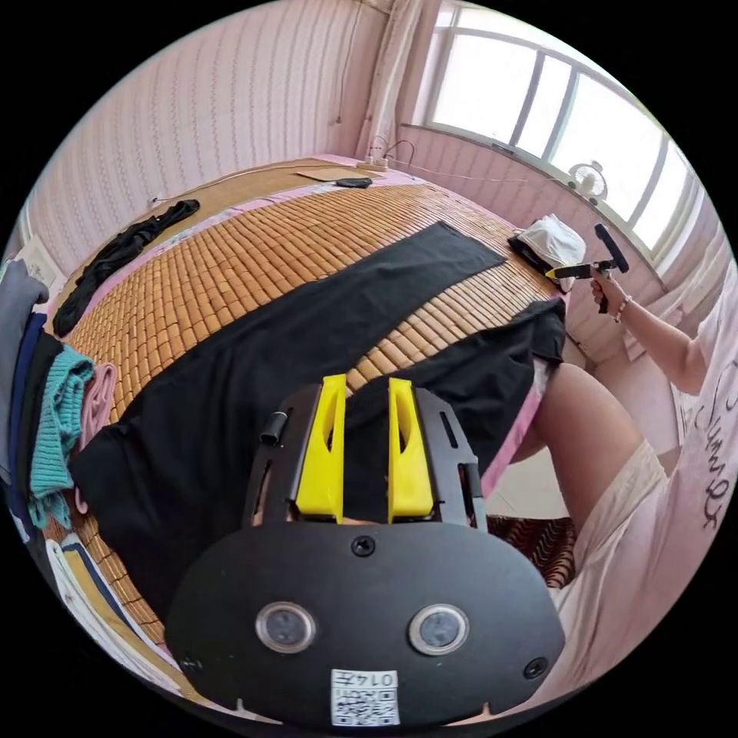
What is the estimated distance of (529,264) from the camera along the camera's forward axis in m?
0.733

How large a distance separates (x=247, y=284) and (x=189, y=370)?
25.8 centimetres

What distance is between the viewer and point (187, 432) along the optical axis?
272 mm

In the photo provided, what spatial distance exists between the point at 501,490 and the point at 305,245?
1.402 meters

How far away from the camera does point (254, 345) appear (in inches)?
14.63

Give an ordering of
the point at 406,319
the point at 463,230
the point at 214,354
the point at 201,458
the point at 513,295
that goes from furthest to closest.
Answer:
the point at 463,230 > the point at 513,295 > the point at 406,319 > the point at 214,354 > the point at 201,458

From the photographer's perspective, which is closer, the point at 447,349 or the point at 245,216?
the point at 447,349

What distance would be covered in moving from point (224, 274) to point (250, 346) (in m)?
0.303

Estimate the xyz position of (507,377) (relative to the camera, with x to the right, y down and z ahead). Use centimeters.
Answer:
(26.6, 0.1, 37.9)

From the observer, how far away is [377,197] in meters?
0.853

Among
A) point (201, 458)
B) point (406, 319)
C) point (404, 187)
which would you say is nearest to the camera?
point (201, 458)

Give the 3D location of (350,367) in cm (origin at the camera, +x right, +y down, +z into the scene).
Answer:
(-3.8, -1.6, 37.9)

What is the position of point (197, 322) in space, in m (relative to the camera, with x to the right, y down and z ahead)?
(-0.401, -0.125, 0.391)

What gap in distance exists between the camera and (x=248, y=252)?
0.528m

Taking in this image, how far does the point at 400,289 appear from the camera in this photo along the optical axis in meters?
0.495

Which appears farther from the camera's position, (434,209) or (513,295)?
(434,209)

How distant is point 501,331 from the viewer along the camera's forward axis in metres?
0.431

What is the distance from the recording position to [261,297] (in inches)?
17.42

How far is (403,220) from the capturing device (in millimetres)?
726

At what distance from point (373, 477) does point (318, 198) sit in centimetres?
111.2

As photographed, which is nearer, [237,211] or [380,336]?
[380,336]

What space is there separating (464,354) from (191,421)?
0.514m

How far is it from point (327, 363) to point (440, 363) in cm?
20.4
